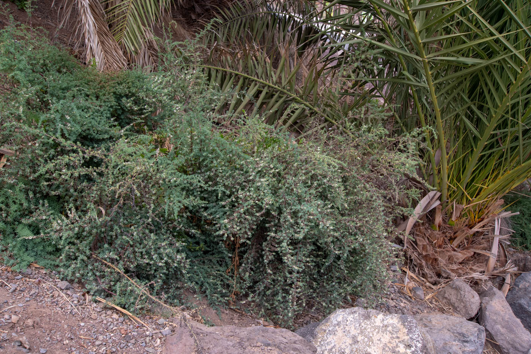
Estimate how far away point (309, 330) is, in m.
2.213
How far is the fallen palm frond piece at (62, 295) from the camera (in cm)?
200.5
